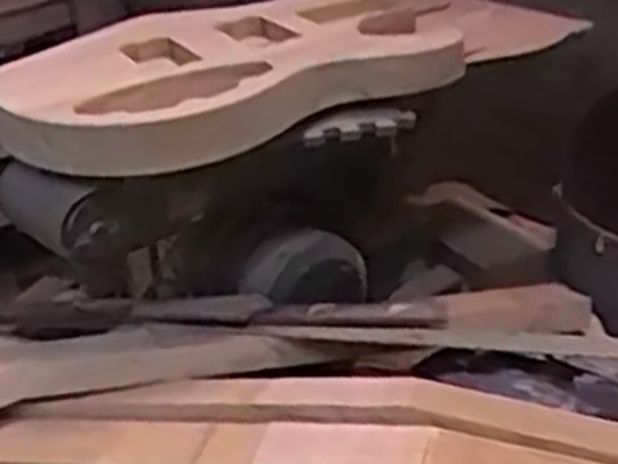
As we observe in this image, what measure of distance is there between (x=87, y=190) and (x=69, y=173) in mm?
19

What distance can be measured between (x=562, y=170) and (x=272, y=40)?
1.567ft

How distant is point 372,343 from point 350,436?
0.138m

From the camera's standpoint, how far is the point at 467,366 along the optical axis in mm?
881

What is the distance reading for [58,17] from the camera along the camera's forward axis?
6.350ft

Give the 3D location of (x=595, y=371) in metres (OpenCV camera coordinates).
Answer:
(0.244, 0.118, 0.884)

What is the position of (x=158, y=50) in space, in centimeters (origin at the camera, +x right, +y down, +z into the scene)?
(-13.6, -16.4, 90.6)

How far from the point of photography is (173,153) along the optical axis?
73.3cm

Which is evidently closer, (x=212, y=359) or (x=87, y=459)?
(x=87, y=459)

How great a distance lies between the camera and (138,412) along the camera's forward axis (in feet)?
2.529

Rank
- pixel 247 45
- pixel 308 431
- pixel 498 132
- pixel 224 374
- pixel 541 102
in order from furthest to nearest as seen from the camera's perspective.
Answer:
1. pixel 498 132
2. pixel 541 102
3. pixel 247 45
4. pixel 224 374
5. pixel 308 431

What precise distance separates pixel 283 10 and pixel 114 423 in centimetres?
42.7

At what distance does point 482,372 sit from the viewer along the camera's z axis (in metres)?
0.879

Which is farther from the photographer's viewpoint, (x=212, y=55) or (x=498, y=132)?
(x=498, y=132)

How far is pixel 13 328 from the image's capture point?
888 millimetres

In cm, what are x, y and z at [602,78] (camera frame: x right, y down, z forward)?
(29.1, -15.3, 102.7)

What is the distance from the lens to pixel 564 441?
2.264ft

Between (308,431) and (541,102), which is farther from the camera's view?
(541,102)

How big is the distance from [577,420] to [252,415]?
0.227m

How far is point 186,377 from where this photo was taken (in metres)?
0.805

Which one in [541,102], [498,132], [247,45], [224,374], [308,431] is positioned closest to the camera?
[308,431]

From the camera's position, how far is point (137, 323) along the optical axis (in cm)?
87.7

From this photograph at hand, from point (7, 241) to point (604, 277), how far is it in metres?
1.126
